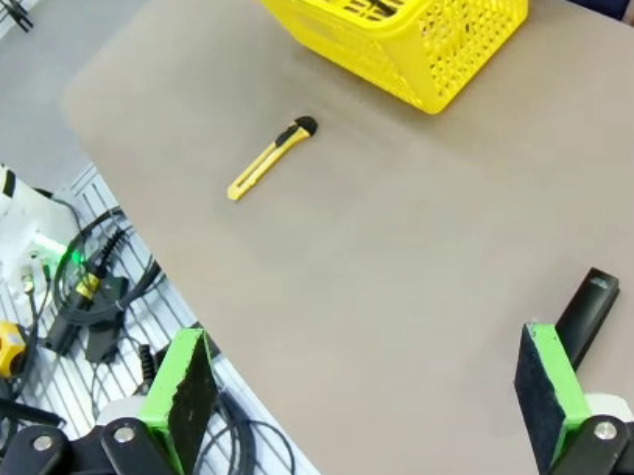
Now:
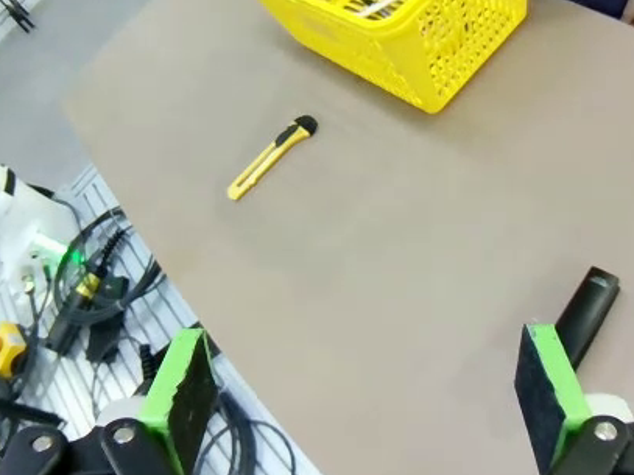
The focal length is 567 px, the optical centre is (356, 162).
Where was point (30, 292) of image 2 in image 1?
[29, 291]
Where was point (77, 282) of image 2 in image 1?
[76, 282]
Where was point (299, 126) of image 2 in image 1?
[300, 127]
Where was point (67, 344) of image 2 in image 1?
[67, 344]
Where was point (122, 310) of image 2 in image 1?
[121, 310]
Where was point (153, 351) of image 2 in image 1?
[153, 351]
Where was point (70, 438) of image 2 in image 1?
[71, 437]
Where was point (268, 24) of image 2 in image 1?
[268, 24]
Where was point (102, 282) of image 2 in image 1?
[101, 282]
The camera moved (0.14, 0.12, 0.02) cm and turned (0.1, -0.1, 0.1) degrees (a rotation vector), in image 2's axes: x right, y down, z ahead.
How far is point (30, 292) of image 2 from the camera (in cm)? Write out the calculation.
In image 1: (29, 291)
Lens distortion: too large to triangulate
Depth ≈ 90.8 cm
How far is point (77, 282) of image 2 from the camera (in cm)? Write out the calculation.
In image 1: (76, 282)
Lens distortion: too large to triangulate
Depth ≈ 89.4 cm
